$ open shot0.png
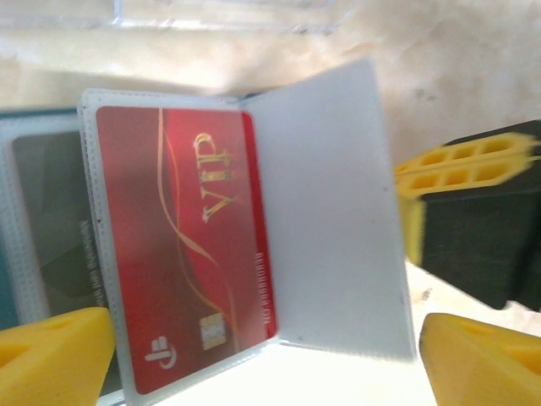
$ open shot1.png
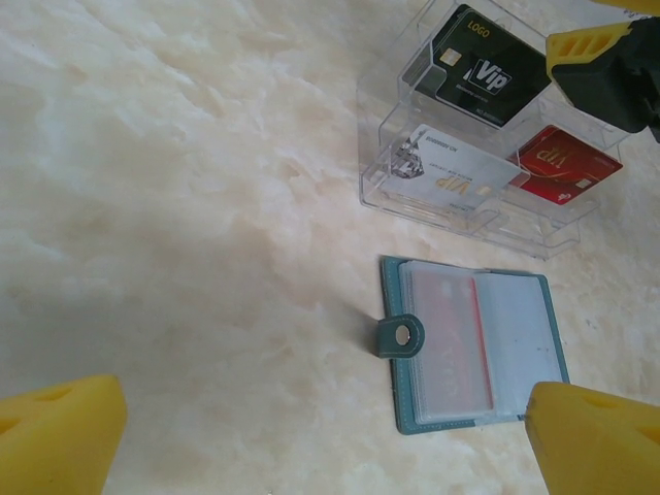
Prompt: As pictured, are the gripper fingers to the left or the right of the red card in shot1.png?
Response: left

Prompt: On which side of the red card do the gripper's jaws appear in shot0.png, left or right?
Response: right

